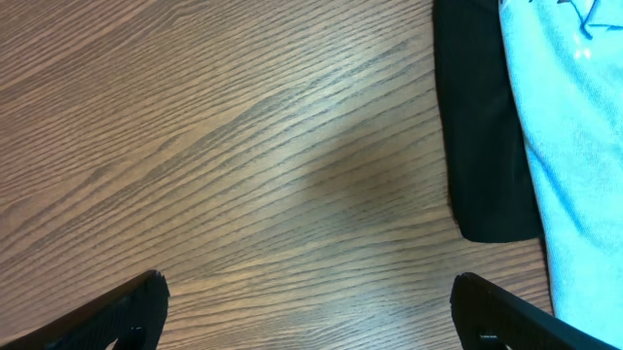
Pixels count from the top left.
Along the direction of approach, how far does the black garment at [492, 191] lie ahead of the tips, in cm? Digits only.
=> 12
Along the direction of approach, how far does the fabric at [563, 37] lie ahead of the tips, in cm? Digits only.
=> 15
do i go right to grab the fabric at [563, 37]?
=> Yes.
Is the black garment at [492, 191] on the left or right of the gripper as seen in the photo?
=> right
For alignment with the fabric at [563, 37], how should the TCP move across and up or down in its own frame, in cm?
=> right: 16, up: 7
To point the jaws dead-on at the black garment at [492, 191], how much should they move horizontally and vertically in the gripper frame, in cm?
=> right: 13, down: 3
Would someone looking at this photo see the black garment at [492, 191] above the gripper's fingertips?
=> Yes.
